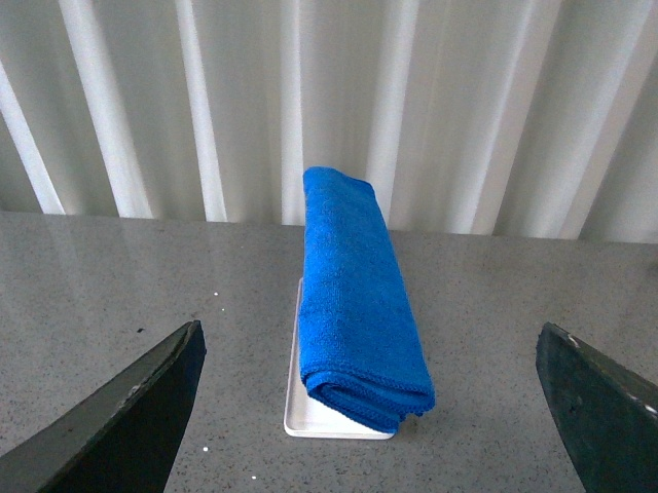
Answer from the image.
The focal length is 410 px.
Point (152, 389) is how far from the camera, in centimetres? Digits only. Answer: 7.5
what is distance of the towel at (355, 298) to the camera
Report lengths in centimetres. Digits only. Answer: 35.0
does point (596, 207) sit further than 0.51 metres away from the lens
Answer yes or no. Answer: Yes
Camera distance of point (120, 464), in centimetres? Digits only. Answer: 6.8
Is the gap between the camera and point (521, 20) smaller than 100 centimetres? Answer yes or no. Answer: Yes
